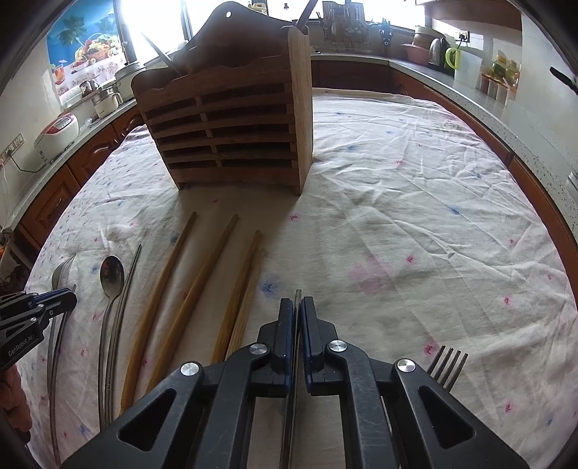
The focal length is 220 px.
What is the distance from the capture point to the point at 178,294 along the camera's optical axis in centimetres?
13.8

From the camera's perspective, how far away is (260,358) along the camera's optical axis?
0.071m

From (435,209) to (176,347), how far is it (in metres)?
0.226

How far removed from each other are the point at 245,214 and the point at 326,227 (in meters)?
0.067

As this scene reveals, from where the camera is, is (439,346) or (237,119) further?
(237,119)

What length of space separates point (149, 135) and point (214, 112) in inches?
14.90

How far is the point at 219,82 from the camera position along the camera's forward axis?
11.7 centimetres

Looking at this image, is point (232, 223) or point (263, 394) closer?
point (263, 394)

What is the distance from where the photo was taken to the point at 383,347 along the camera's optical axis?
10.8cm

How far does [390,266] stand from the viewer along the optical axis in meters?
0.139

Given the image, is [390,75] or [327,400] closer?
[327,400]

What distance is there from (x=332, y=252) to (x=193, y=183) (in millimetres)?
168

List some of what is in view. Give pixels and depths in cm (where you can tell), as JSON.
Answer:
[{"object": "flowered cloth", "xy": [415, 217], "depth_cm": 16.3}, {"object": "slatted wooden utensil holder", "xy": [231, 126], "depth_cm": 14.9}, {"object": "kettle", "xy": [439, 54]}]

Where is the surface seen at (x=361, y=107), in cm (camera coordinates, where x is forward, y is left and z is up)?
(32.4, -12.0, 24.8)

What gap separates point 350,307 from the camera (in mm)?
126

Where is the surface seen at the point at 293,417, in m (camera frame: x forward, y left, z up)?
(0.091, 0.000, -0.088)

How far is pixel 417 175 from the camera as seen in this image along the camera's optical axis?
196 millimetres

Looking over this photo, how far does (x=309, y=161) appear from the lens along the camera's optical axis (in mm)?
206
